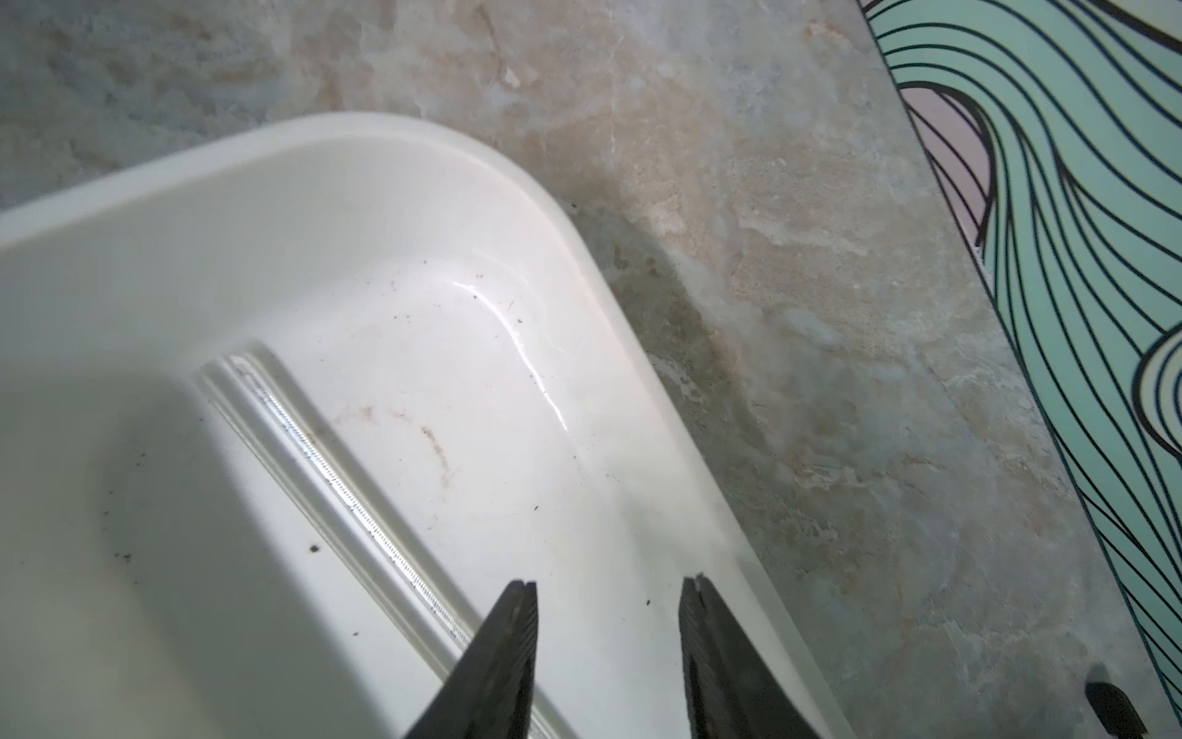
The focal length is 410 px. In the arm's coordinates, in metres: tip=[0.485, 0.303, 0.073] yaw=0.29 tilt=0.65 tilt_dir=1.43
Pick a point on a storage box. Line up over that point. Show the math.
Storage box: pixel (383, 137)
Where the gripper would land: (553, 532)
Error right in the picture ≈ -0.056 m
Error up in the picture ≈ 0.104 m
Picture right, in the arm's axes = (cos(yaw), sin(yaw)) = (cos(0.29), sin(0.29)) = (0.958, 0.286)
Picture up, in the arm's axes = (-sin(yaw), cos(yaw)) = (-0.286, 0.958)
Move = error right × picture right + error up × picture up = -0.056 × (0.958, 0.286) + 0.104 × (-0.286, 0.958) = (-0.083, 0.084) m
New position = tip + move = (0.485, 0.303) + (-0.083, 0.084) = (0.402, 0.387) m
Length of the move = √((-0.083)² + 0.084²) = 0.118 m
Lined up before the move (within 0.02 m)? 0.118 ≥ 0.02, so no
